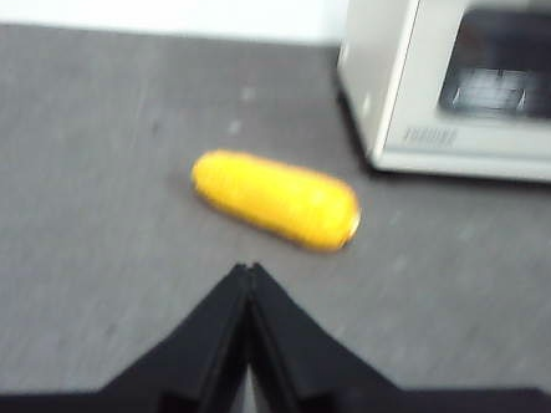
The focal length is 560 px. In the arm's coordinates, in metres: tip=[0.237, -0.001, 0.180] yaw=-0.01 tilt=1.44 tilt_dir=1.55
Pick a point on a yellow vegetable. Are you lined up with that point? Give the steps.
Yellow vegetable: pixel (276, 199)
Where the gripper would land, going straight down: below the picture
Gap right in the picture: about 0.033 m
Gap up in the picture: about 0.241 m
Picture right, in the arm's axes = (cos(yaw), sin(yaw)) = (cos(-0.01), sin(-0.01)) = (1.000, -0.010)
Picture up, in the arm's axes = (-sin(yaw), cos(yaw)) = (0.010, 1.000)
Move = gap right * picture right + gap up * picture up = 0.033 * (1.000, -0.010) + 0.241 * (0.010, 1.000) = (0.035, 0.241) m
Goal = tip + move = (0.237, -0.001) + (0.035, 0.241) = (0.272, 0.240) m
Distance to move = sqrt(0.035^2 + 0.241^2) = 0.244 m
Lined up (within 0.02 m)? 0.244 >= 0.02, so no
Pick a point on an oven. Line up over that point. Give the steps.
Oven: pixel (498, 55)
Where the gripper would land, going straight down: below the picture
Gap right in the picture: about 0.182 m
Gap up in the picture: about 0.304 m
Picture right, in the arm's axes = (cos(yaw), sin(yaw)) = (cos(-0.01), sin(-0.01)) = (1.000, -0.010)
Picture up, in the arm's axes = (-sin(yaw), cos(yaw)) = (0.010, 1.000)
Move = gap right * picture right + gap up * picture up = 0.182 * (1.000, -0.010) + 0.304 * (0.010, 1.000) = (0.185, 0.302) m
Goal = tip + move = (0.237, -0.001) + (0.185, 0.302) = (0.422, 0.301) m
Distance to move = sqrt(0.185^2 + 0.302^2) = 0.354 m
Lined up before moving (within 0.02 m)? 0.354 >= 0.02, so no
